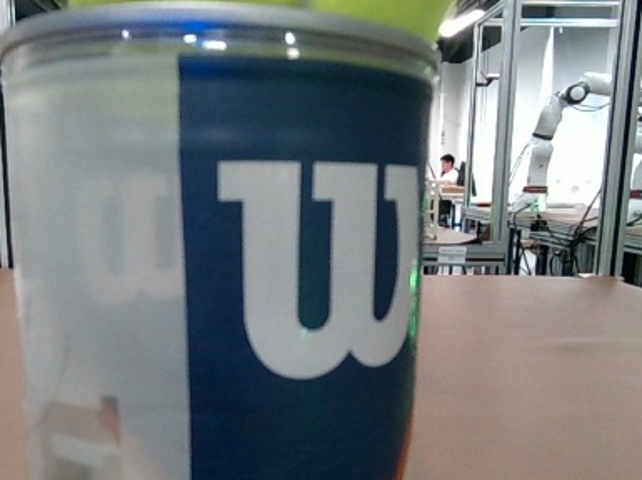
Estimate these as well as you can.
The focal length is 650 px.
The distance between the lens and point column 167, row 222 is 8 centimeters.
Out of point column 434, row 474 and point column 606, row 385, the one further from the camera is point column 606, row 385.
From where the picture was taken, point column 479, row 355 is about 70 centimeters away.
For point column 481, row 280 versus point column 526, row 352, closer to the camera is point column 526, row 352.
The scene depth at point column 521, row 297 is 107 centimeters.
Taking depth into account, point column 434, row 474 and point column 167, row 222 are 38 centimeters apart.
